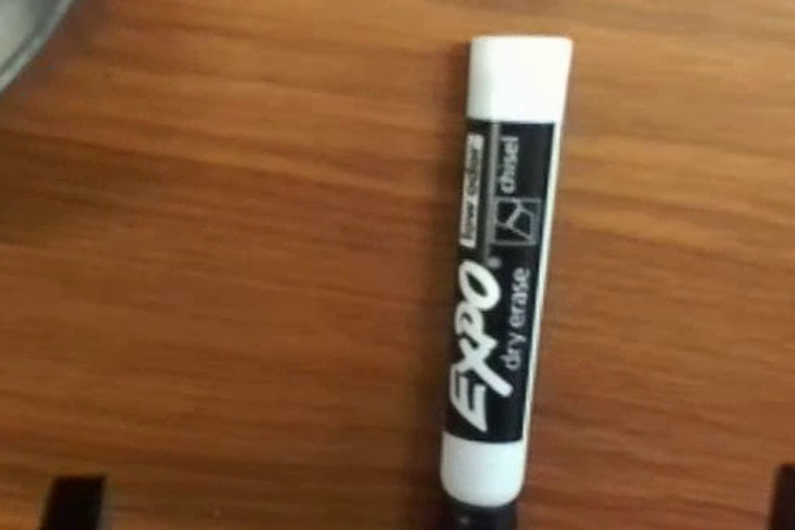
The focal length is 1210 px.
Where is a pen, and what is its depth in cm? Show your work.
Pixel: (517, 62)
Opposite edges: (450, 324), (538, 333)
Size in pixels = √((538 − 450)² + (333 − 324)²) = 88 px
Actual size ≈ 1.7 cm
Depth = focal length × actual size / size in pixels = 1210 × 1.7 / 88 = 23.4 cm
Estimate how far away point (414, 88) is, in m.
0.25
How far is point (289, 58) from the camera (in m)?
0.25
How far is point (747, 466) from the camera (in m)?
0.26
